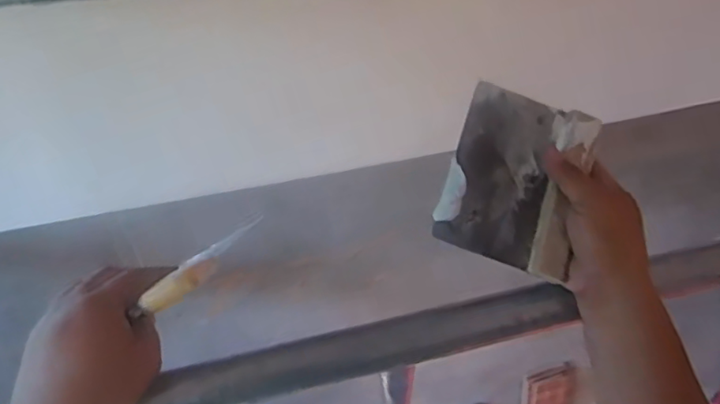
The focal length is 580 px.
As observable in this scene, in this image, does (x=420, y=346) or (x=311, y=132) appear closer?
(x=420, y=346)

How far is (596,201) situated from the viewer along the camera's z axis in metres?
0.461

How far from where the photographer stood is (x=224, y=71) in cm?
101.4

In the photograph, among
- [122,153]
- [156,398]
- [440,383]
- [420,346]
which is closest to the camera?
[156,398]

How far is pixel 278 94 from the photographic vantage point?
1066mm

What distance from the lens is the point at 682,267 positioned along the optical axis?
1.631 feet

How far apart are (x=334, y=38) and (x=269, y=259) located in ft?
3.039

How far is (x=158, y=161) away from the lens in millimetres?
1051

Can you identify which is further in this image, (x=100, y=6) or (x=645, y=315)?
(x=100, y=6)

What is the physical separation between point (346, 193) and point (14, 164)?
925mm

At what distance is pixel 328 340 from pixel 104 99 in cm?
71.3

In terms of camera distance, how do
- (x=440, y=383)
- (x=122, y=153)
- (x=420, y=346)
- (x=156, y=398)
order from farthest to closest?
(x=440, y=383) > (x=122, y=153) > (x=420, y=346) > (x=156, y=398)

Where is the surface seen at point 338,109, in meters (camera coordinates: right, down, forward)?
(-0.040, -0.173, 1.086)

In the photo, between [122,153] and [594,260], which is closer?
[594,260]

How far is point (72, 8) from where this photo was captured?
0.887 meters

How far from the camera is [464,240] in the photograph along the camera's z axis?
47.2 cm

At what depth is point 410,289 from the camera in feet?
6.158

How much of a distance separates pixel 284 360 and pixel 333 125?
2.306 ft

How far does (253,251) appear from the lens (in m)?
1.763

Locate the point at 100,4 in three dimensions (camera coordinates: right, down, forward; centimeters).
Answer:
(-39.6, -30.2, 89.0)

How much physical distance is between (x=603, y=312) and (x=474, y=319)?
100mm

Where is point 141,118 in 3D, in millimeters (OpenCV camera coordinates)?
(-378, -144, 1010)

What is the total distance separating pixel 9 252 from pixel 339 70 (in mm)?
985
